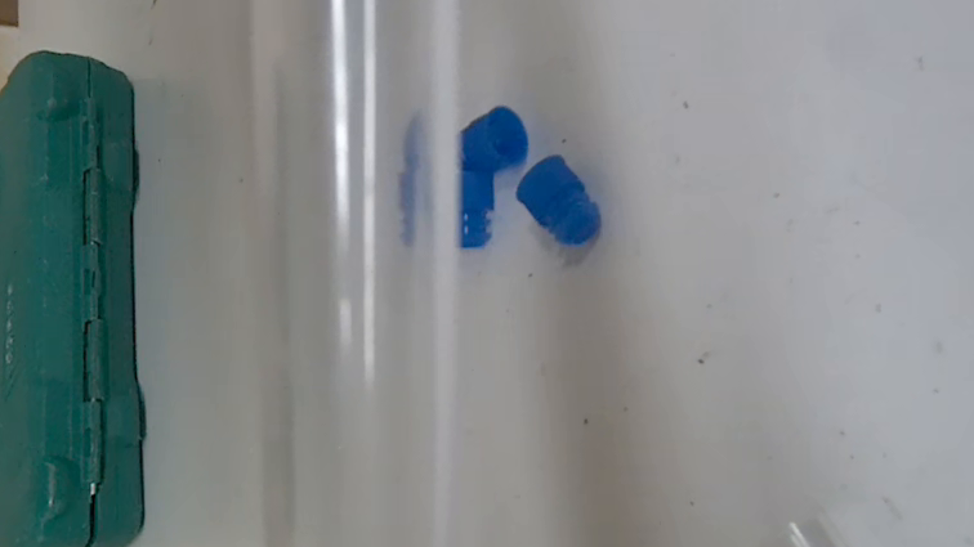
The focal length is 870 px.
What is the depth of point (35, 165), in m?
0.428
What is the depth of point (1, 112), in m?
0.474
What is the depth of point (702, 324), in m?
0.205
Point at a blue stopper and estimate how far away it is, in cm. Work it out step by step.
Location: (555, 198)
Opposite edges: (530, 168), (592, 239)
Apparent span = √((592 - 530)² + (239 - 168)²) = 94 px
Real span ≈ 2.4 cm
Distance = focal length × real span / apparent span = 870 × 2.4 / 94 = 22.2 cm
